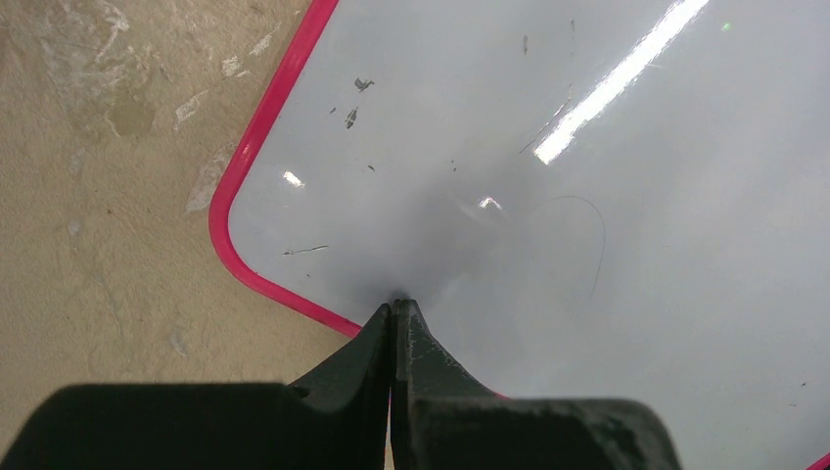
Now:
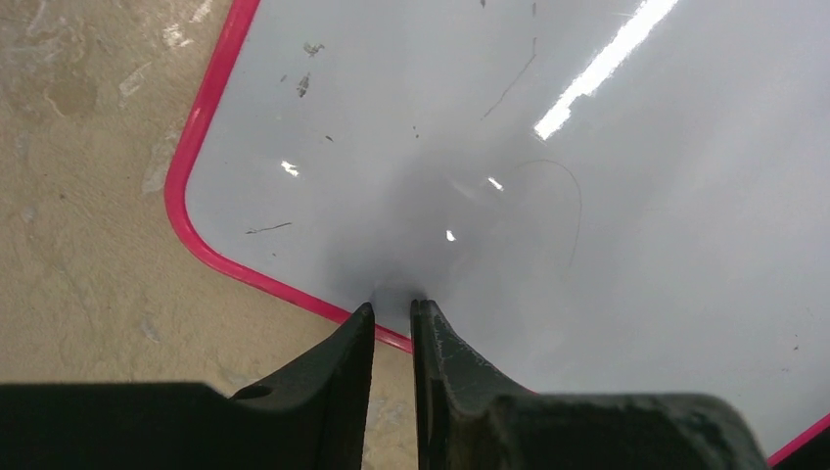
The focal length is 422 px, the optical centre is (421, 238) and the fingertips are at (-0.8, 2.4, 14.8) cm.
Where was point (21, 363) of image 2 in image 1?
[49, 371]
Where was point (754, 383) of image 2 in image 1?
[761, 416]
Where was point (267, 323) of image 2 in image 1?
[294, 341]
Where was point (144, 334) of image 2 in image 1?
[172, 347]
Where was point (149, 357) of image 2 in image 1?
[175, 370]
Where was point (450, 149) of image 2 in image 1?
[484, 182]
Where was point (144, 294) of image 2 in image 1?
[177, 308]
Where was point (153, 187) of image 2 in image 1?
[197, 206]
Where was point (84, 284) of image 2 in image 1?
[120, 296]
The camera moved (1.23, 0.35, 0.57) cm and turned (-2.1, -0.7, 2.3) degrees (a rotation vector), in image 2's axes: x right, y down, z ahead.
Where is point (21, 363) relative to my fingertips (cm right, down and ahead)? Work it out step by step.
Same point in image 1: (49, 371)
Lens distortion: small
Corrected for the turn = (49, 371) rotated by (2.1, 0.7, -2.3) degrees = (67, 367)
Disparity in x = 67 - 21 = 46 px
Pixels from centre = 67 - 421 = -354 px
Depth = (focal length * move right - pixels from centre * move ahead) / disparity = (422 * 1.23 - (-354) * 0.57) / 46 = (519.06 - (-201.78)) / 46 = 720.84 / 46 = 15.7 cm
Right of the camera ~ -15.1 cm
Down from the camera ~ 4.7 cm
Offset = (right, down, depth) - fingertips = (-15.1, 4.7, 15.7) - (-0.8, 2.4, 14.8) = (-14.3, 2.3, 0.9) cm
Is that point where the fingertips would close? no
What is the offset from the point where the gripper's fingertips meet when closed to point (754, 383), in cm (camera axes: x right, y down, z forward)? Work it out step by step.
Same point in image 1: (761, 416)
Lens distortion: small, but there's too little parallax to triangulate reliably
Depth ~ 18.4 cm
Right of the camera ~ 14.7 cm
Down from the camera ~ 6.4 cm
Offset = (right, down, depth) - fingertips = (14.7, 6.4, 18.4) - (-0.8, 2.4, 14.8) = (15.5, 4.0, 3.6) cm
Is that point where the fingertips would close? no
